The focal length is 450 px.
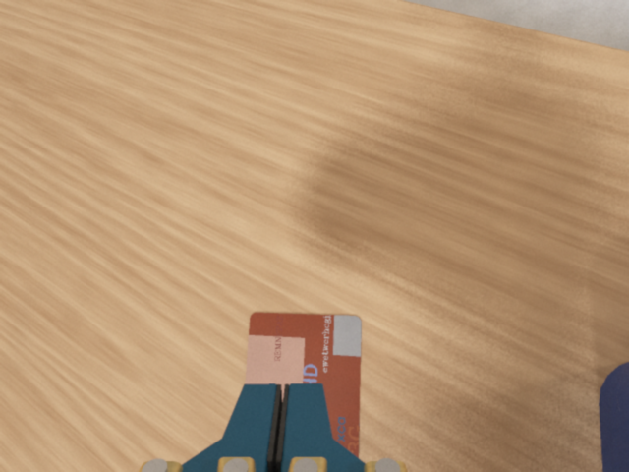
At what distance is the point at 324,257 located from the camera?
20.9cm

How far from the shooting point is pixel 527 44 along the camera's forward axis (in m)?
0.198

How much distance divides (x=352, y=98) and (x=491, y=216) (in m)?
0.087

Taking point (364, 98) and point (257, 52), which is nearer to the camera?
point (364, 98)

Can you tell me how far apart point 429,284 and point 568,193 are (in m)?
0.066

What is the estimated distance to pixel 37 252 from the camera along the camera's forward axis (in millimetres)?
268

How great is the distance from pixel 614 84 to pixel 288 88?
14.5 centimetres

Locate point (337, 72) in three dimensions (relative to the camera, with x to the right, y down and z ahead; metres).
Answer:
(0.012, -0.082, 0.226)

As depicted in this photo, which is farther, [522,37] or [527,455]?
[522,37]

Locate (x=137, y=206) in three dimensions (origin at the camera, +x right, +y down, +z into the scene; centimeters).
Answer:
(-9.8, -1.6, 25.0)

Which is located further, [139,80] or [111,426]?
[139,80]

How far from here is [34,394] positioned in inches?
9.75

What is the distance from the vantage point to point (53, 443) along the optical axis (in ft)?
0.779

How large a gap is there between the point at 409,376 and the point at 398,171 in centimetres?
8.9

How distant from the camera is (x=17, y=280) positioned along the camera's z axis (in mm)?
269

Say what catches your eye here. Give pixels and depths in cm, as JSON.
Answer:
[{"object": "card", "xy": [312, 361], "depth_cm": 20.0}]

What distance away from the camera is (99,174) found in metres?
0.264

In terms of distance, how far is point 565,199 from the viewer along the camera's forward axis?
7.12 inches
